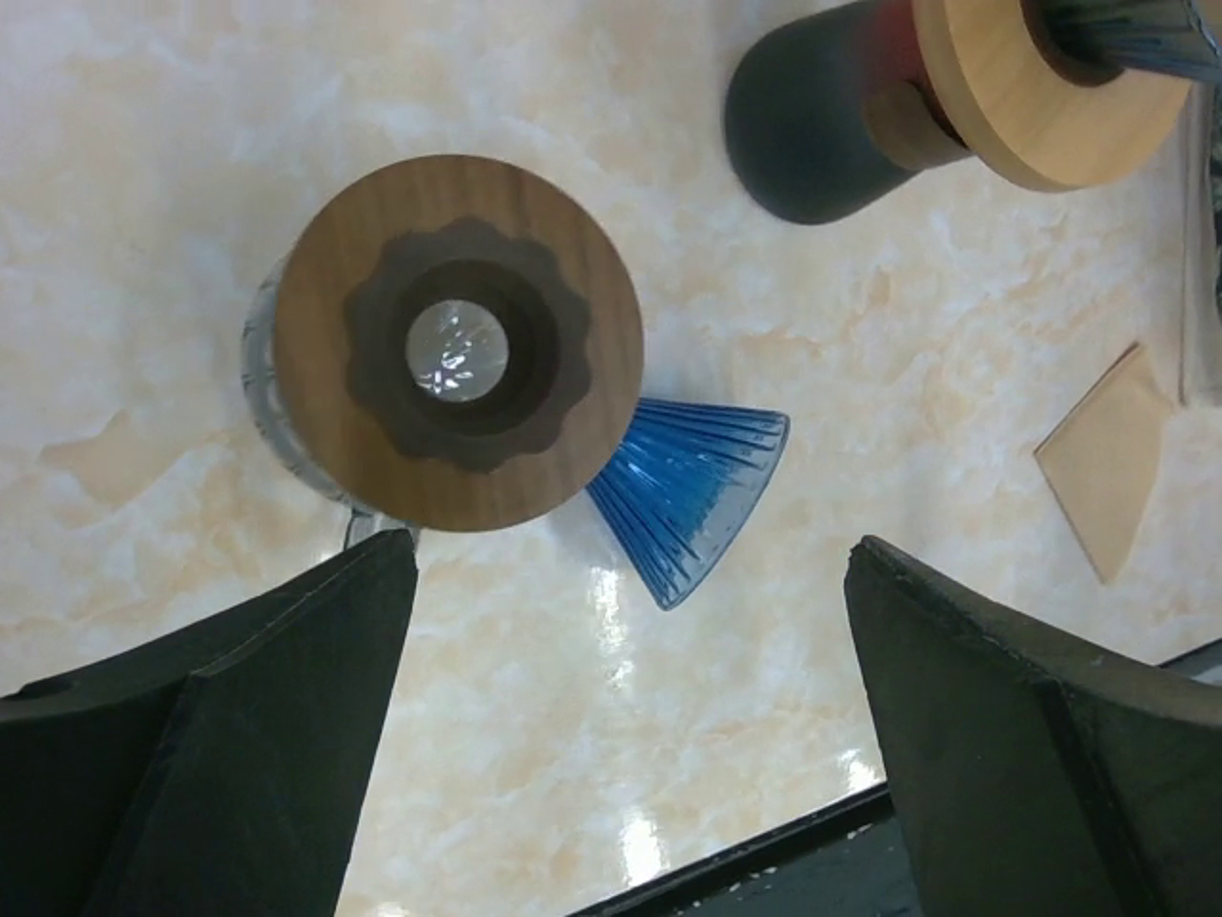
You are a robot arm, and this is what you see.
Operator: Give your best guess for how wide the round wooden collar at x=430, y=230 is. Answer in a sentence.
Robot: To grasp the round wooden collar at x=430, y=230, the gripper must open about 9.8 cm.
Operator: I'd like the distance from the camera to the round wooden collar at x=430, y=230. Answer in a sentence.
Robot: The camera sees the round wooden collar at x=430, y=230 at a depth of 19.0 cm.
